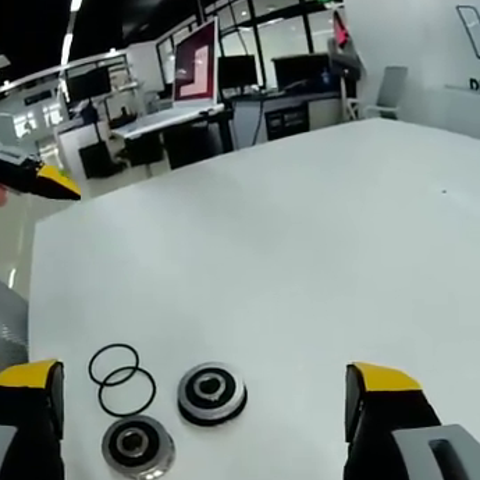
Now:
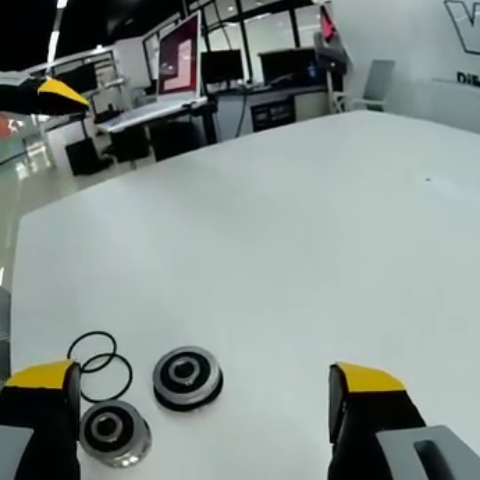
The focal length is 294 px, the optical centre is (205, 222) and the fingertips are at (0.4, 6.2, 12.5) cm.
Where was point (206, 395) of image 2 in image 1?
[231, 411]
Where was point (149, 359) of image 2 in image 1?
[173, 374]
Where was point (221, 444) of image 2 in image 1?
[245, 458]
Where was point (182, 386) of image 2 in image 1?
[208, 401]
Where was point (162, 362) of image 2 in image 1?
[186, 377]
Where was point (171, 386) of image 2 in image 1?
[197, 401]
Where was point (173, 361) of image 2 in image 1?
[198, 376]
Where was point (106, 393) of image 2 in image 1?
[129, 406]
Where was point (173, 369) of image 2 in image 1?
[198, 385]
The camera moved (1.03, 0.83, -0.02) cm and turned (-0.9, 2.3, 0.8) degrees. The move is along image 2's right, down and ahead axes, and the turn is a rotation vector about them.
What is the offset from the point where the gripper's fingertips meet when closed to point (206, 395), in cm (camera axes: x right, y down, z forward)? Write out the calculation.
Match in image 1: (231, 411)
Lens distortion: too large to triangulate
Depth by eye ≈ 15.0 cm
Right of the camera ≈ 0.1 cm
Down from the camera ≈ 10.1 cm
From the fingertips = (right, down, depth) - fingertips = (0.1, 10.1, 15.0) - (0.4, 6.2, 12.5) = (-0.3, 3.9, 2.5) cm
Is that point where the fingertips would close? no
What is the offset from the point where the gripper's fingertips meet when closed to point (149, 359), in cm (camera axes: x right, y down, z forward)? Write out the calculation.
Match in image 1: (173, 374)
Lens distortion: too large to triangulate
Depth by eye ≈ 19.5 cm
Right of the camera ≈ -4.1 cm
Down from the camera ≈ 10.0 cm
From the fingertips = (right, down, depth) - fingertips = (-4.1, 10.0, 19.5) - (0.4, 6.2, 12.5) = (-4.5, 3.8, 7.0) cm
Is that point where the fingertips would close? no
